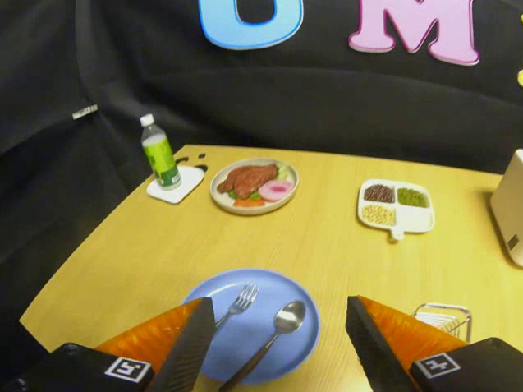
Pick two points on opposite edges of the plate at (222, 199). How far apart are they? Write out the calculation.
True size ≈ 20.9 cm
Opposite edges: (210, 193), (299, 180)
Size in pixels = √((299 - 210)² + (193 - 180)²) = 90 px
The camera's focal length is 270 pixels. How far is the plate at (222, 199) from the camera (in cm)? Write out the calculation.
Distance from the camera = focal length × true size / size in pixels = 270 × 20.9 / 90 = 62.7 cm
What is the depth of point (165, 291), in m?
0.400
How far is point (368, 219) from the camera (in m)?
0.501
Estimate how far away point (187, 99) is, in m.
0.776
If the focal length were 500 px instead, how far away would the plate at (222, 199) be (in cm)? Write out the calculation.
Distance from the camera = focal length × true size / size in pixels = 500 × 20.9 / 90 = 116.1 cm
